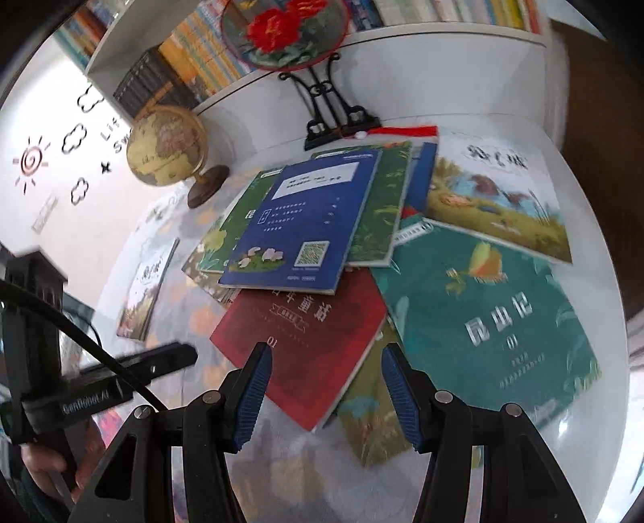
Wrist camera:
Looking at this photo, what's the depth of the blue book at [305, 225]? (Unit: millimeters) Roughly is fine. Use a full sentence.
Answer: The distance between the camera and the blue book at [305, 225] comes out to 260mm.
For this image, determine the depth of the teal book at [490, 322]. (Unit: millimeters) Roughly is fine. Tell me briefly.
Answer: The camera depth at the teal book at [490, 322] is 161mm.
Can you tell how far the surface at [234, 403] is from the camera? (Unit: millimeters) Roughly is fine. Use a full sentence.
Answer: In camera coordinates, the surface at [234, 403] has a depth of 73mm.
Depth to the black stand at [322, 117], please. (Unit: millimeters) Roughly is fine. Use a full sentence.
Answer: From the viewpoint of this photo, the black stand at [322, 117] is 384mm away.
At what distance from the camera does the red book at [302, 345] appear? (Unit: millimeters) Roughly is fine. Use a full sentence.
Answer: The distance between the lens and the red book at [302, 345] is 214mm.
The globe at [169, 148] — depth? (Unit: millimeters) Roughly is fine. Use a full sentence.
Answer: The camera sees the globe at [169, 148] at a depth of 357mm.
